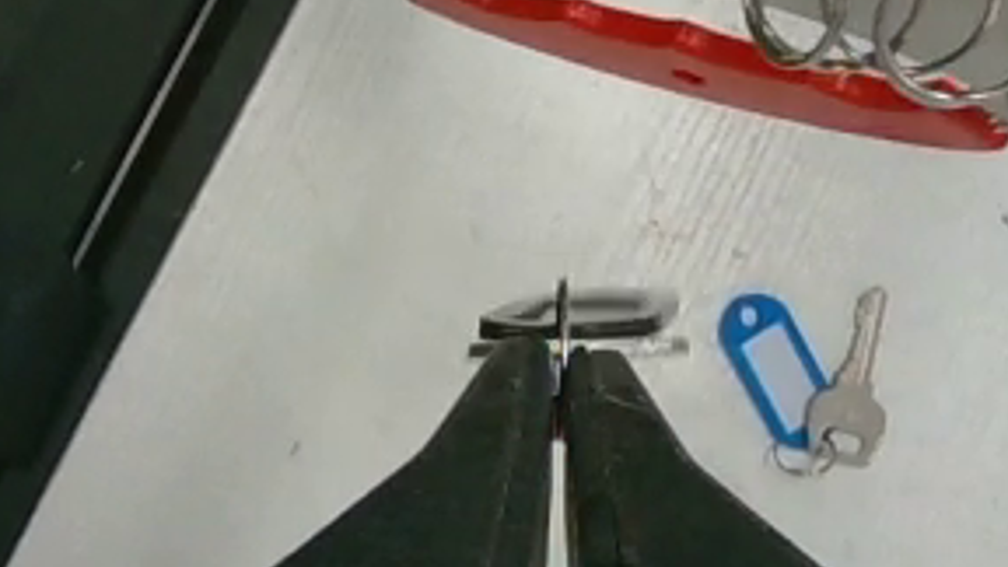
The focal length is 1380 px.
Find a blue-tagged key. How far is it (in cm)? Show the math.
Position in the image: (757, 337)
Endpoints: (738, 300), (804, 416)
Apparent span = sqrt((804 - 738)^2 + (416 - 300)^2) = 133 px
Actual span: about 3.9 cm
Distance from the camera = focal length * actual span / apparent span = 1380 * 3.9 / 133 = 40.5 cm
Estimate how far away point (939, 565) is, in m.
0.41
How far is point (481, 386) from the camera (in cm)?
12.8
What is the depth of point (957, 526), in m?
0.41
